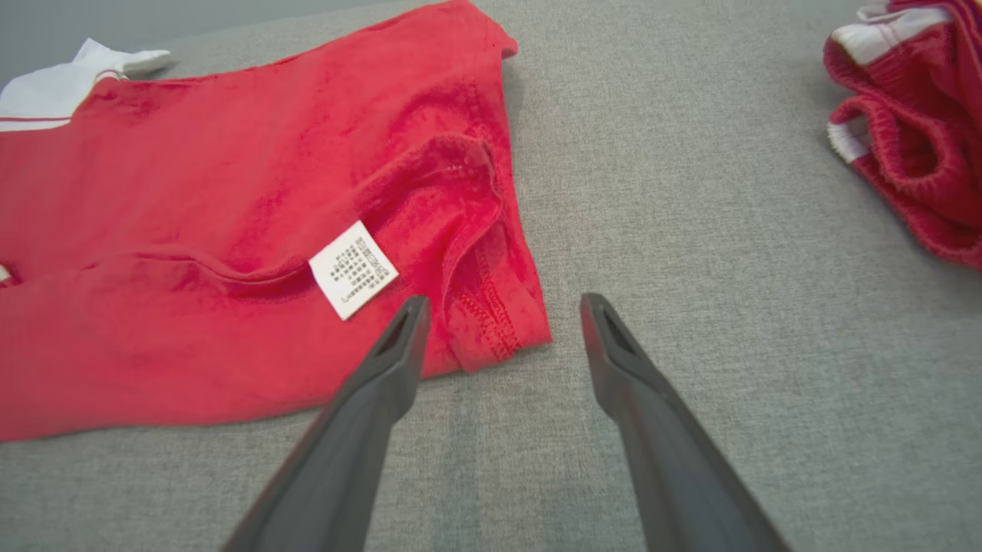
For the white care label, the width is 27 millimetres.
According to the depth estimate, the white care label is 141 millimetres from the camera.
